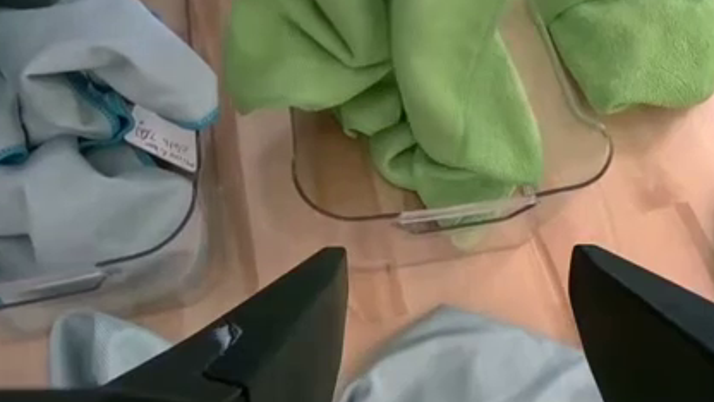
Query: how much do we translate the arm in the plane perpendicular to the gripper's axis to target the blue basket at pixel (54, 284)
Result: left: 17.9 centimeters and down: 7.8 centimeters
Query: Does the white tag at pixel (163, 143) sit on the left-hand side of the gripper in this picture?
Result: yes
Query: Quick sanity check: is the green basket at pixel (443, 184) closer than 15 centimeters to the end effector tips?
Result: no
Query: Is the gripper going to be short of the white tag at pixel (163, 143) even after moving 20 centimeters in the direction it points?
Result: yes
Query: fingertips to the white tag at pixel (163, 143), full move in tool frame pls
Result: left: 17.1 centimeters, down: 4.4 centimeters and forward: 23.6 centimeters
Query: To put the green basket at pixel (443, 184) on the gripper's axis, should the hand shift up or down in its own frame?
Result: down
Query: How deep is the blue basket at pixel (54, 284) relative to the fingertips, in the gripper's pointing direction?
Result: 12.5 centimeters
